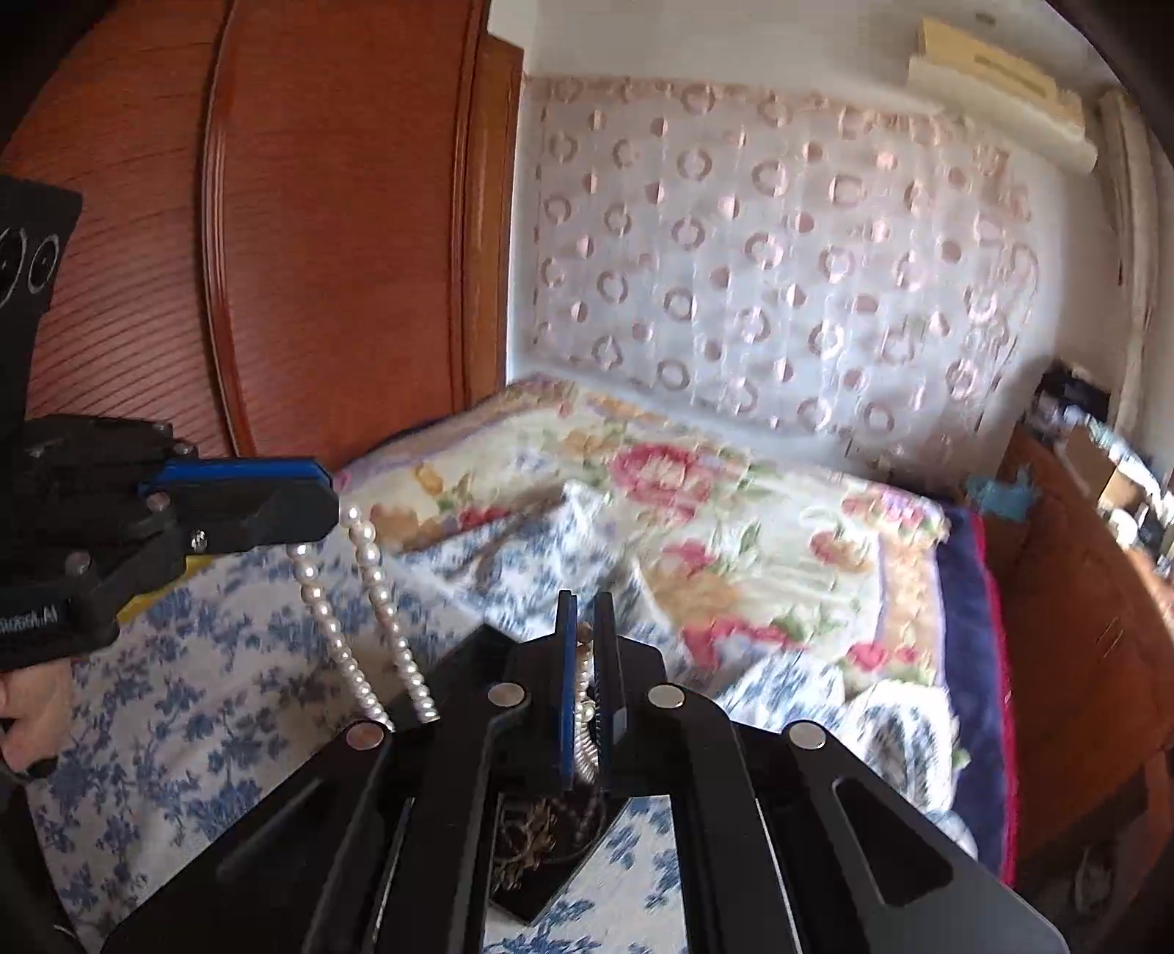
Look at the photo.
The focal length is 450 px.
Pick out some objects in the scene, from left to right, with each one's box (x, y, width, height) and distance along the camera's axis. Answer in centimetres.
floral bedspread: [30, 381, 938, 573], 75.2 cm
black jewelry box: [386, 625, 241, 300], 25.6 cm
patterned curtain: [523, 77, 516, 401], 137.3 cm

